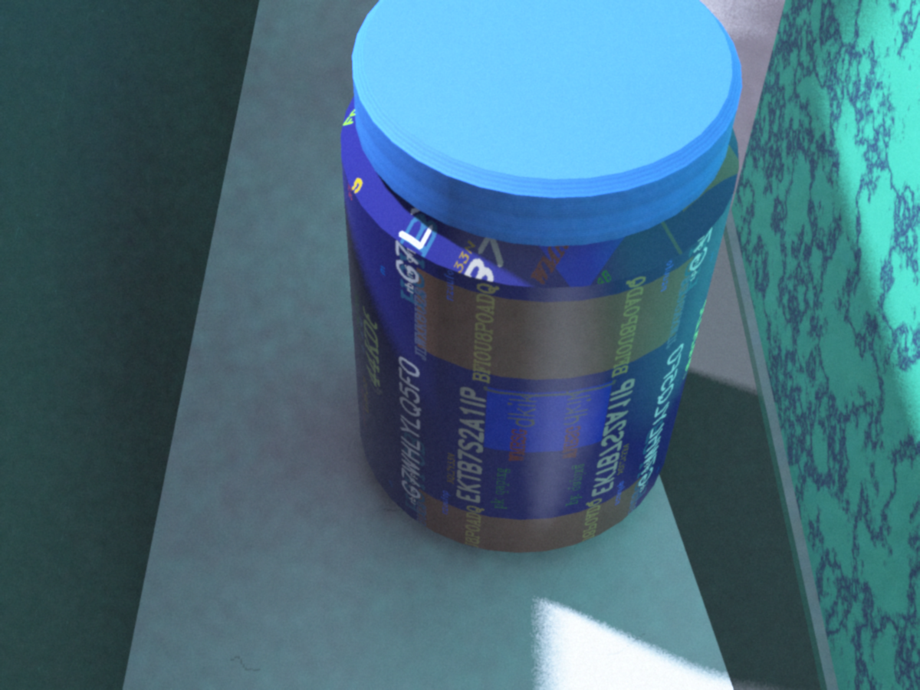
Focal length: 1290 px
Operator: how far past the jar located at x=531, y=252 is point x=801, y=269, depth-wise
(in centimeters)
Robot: About 98.4 centimetres.
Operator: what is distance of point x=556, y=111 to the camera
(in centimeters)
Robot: About 21.1 centimetres.
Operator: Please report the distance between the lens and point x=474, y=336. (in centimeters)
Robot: About 22.7 centimetres.
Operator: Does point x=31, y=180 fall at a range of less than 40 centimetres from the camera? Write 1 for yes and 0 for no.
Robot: 1
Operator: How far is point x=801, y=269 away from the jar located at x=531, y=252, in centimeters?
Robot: About 103.2 centimetres.
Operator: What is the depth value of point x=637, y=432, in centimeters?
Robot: About 25.9 centimetres.
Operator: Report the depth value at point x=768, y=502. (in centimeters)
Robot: About 30.0 centimetres.
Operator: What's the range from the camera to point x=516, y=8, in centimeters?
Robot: About 22.8 centimetres.
